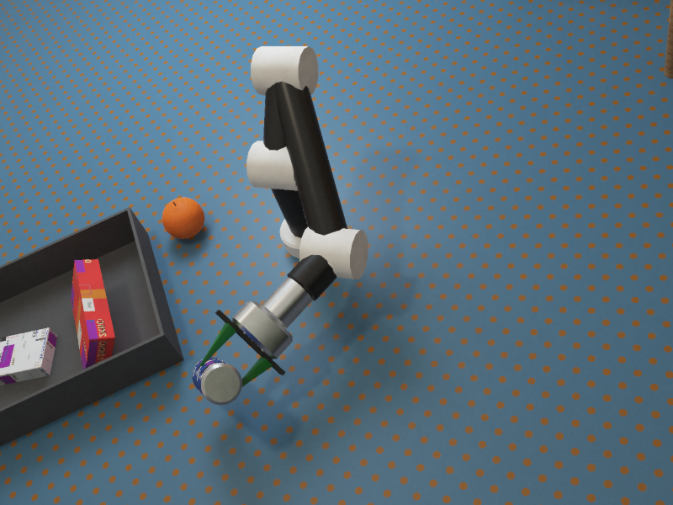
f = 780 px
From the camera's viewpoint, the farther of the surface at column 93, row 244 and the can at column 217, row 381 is the surface at column 93, row 244.
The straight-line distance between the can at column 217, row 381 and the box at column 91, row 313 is 0.31 metres.
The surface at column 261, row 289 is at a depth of 1.27 metres.
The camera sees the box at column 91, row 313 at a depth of 1.20 metres.
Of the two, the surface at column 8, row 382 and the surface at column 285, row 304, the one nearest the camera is the surface at column 285, row 304.
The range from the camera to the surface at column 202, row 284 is 1.31 metres.
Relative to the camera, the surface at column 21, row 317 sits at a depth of 1.36 metres.
